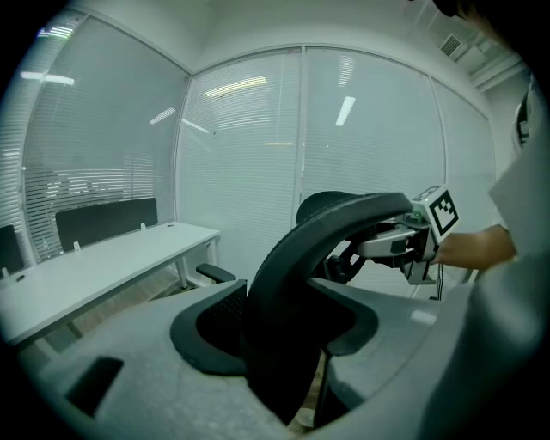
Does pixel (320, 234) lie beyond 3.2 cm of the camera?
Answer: Yes.
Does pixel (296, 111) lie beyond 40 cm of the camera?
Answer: Yes.
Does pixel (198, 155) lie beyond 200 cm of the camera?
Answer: No.
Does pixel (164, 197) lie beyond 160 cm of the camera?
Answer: No.
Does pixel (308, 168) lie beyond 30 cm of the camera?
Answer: Yes.
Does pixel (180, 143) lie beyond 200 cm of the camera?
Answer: No.
